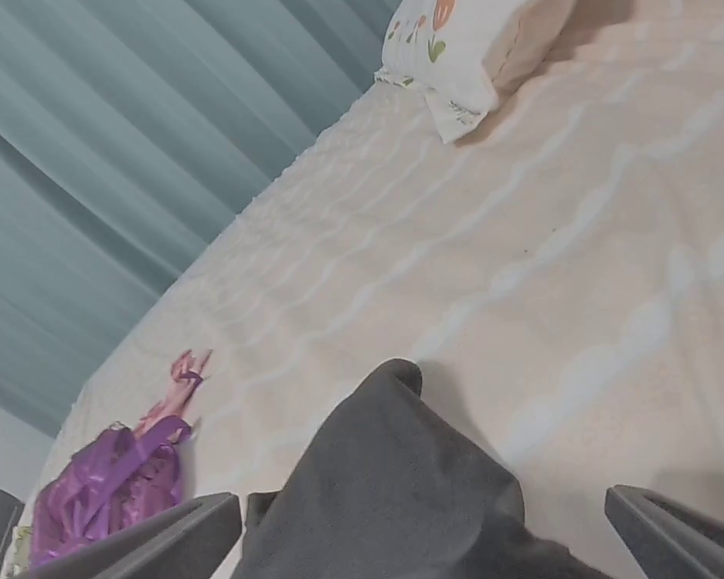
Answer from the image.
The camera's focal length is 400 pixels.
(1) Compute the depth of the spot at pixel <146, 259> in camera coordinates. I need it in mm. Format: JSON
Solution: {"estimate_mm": 1588}
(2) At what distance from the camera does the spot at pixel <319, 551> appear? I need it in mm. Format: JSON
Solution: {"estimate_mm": 149}
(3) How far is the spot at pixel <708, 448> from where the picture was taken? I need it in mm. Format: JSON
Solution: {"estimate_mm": 87}
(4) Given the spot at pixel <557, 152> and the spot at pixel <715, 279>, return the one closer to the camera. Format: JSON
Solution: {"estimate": "spot at pixel <715, 279>"}
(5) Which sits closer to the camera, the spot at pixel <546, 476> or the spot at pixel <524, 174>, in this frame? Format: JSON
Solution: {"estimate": "spot at pixel <546, 476>"}
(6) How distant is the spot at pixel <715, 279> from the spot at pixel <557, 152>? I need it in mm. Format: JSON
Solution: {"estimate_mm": 149}
